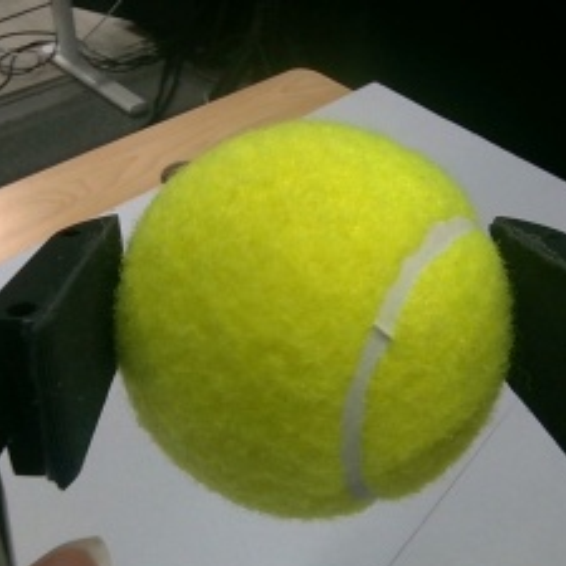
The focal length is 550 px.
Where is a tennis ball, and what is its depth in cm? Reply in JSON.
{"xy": [315, 288], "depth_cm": 7.7}
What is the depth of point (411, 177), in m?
0.09
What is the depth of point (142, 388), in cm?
9.3
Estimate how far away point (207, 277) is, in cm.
8.2
